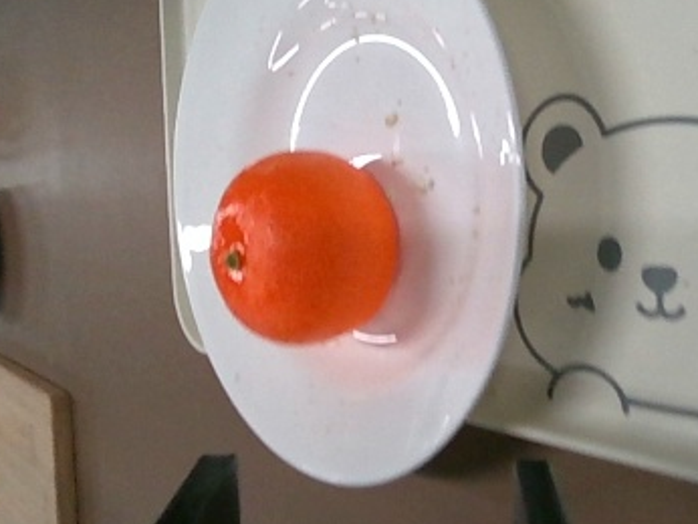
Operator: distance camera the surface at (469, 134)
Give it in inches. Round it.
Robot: Around 11 inches.
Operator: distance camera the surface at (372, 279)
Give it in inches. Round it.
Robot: Around 11 inches.
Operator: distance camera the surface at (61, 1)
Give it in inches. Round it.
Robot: Around 25 inches.
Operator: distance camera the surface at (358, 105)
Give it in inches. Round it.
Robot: Around 13 inches.
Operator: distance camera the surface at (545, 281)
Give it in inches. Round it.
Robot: Around 10 inches.
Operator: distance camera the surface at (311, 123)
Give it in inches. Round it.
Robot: Around 14 inches.
